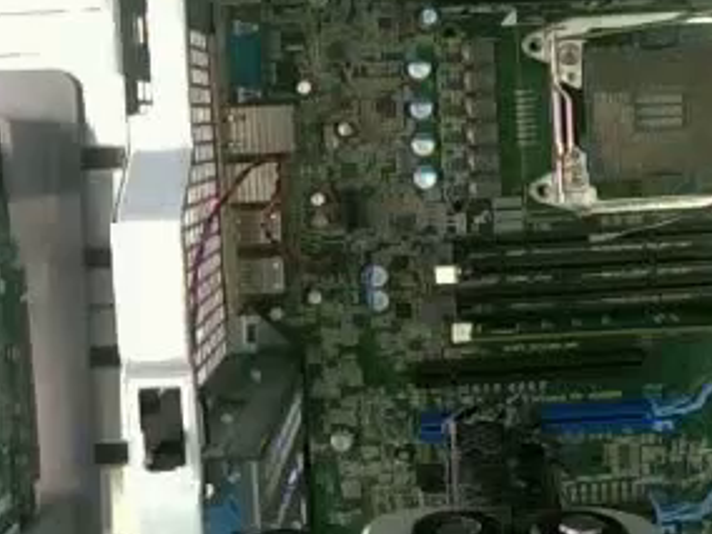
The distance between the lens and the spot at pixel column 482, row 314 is 37.6 cm.
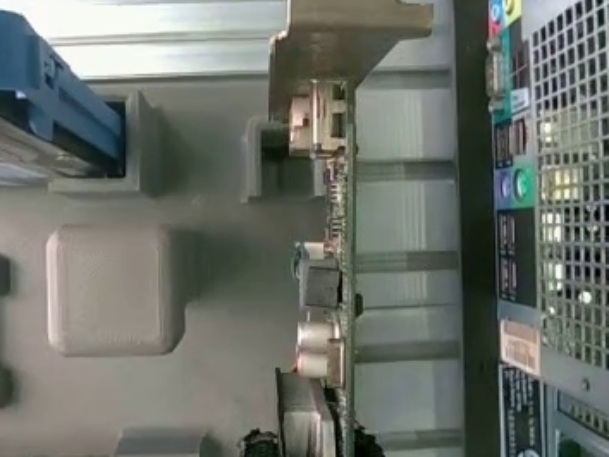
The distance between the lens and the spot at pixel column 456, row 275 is 29.8 cm.
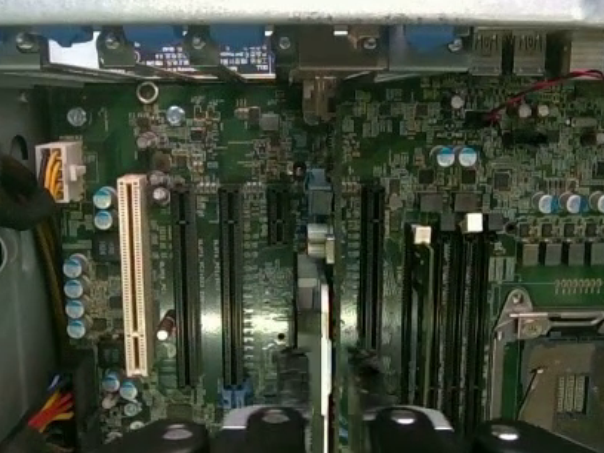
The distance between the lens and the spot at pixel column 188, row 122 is 24.5 cm.
